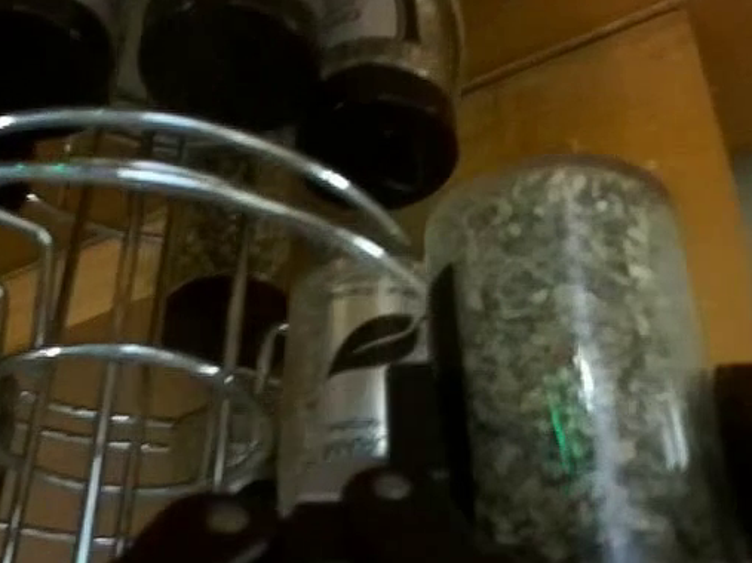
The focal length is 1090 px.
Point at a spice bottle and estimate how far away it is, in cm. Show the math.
Position in the image: (552, 242)
Opposite edges: (471, 437), (703, 394)
Size in pixels = √((703 - 471)² + (437 - 394)²) = 236 px
Actual size ≈ 3.5 cm
Distance from the camera = focal length · actual size / size in pixels = 1090 · 3.5 / 236 = 16.2 cm
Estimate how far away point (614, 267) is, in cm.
16.7
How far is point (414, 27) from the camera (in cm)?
30.2
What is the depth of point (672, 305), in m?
0.169
